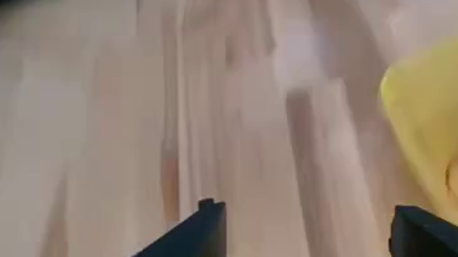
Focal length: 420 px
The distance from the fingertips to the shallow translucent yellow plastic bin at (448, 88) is seven inches.
